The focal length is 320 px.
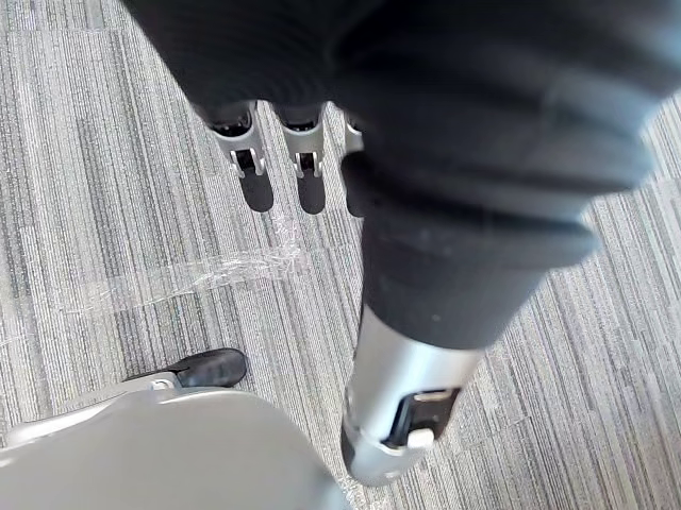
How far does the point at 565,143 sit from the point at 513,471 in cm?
86.9

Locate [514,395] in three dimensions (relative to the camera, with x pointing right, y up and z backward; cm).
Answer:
(37.4, -29.7, -73.9)

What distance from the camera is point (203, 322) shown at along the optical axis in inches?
21.43

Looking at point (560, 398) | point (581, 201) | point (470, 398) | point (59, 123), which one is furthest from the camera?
point (560, 398)

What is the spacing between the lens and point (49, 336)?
1.562ft

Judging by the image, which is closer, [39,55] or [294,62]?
[294,62]

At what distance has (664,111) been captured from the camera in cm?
126.2

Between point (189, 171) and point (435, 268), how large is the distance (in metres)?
0.624

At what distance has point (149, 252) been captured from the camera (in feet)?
1.754

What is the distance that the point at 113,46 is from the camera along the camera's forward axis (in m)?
0.567

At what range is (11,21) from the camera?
1.696ft

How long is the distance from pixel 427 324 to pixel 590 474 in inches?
40.72

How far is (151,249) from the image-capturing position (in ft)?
1.759

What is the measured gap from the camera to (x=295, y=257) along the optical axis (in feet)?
2.018

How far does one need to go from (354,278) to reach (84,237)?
1.495ft

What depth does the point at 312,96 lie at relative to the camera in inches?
2.37

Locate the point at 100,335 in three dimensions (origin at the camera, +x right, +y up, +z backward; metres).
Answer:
(-0.383, -0.107, -0.497)

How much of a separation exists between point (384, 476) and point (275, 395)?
484 mm

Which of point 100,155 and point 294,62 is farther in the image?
point 100,155

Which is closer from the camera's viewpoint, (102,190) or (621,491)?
(102,190)

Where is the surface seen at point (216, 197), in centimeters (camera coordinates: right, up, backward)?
(-24.1, 12.4, -58.3)

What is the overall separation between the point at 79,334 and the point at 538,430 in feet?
3.028

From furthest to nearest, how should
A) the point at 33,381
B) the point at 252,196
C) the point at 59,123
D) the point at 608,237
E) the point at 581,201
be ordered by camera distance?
the point at 608,237, the point at 59,123, the point at 33,381, the point at 252,196, the point at 581,201
